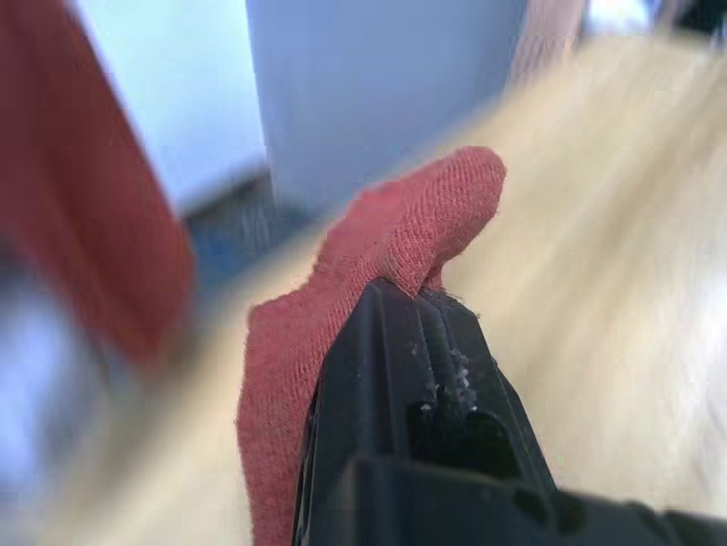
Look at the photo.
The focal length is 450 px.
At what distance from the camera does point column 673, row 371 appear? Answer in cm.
15.7 cm
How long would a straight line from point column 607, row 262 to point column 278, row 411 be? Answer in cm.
16.1 cm
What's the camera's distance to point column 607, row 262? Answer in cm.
19.2 cm
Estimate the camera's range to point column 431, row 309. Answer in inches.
3.0 in
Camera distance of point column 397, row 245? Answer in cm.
9.4 cm
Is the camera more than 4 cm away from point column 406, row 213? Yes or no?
yes
